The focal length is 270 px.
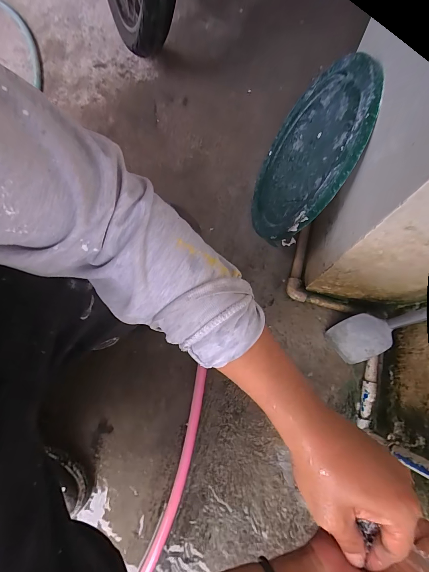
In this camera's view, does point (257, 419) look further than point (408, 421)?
Yes

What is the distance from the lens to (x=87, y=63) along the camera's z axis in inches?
28.87

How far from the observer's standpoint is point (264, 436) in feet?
1.682

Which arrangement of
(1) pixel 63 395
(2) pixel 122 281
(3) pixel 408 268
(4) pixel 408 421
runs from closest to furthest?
(2) pixel 122 281
(3) pixel 408 268
(4) pixel 408 421
(1) pixel 63 395

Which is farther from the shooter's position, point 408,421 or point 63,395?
point 63,395

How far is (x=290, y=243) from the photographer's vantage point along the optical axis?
1.959 ft

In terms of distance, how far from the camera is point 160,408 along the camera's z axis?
53.7 centimetres

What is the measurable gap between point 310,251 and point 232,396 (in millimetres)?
316

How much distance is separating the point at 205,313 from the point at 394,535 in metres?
0.211

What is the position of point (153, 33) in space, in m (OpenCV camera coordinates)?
(-0.135, -0.557, 0.603)

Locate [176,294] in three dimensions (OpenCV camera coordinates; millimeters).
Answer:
(-29, 6, 205)

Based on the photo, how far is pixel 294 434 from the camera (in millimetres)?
216

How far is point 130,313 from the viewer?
224 mm

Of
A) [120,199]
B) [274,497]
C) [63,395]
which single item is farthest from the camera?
[63,395]

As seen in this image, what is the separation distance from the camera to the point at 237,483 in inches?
19.62

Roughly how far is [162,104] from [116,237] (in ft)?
2.121

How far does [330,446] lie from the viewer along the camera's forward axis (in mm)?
203

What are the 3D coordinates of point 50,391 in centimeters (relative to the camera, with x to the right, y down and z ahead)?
(-33.2, 21.4, 55.5)

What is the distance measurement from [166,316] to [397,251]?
10.91 inches

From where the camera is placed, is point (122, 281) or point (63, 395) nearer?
point (122, 281)

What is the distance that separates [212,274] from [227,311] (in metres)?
0.031

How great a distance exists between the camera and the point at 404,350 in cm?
47.0

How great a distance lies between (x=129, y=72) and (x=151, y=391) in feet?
2.612
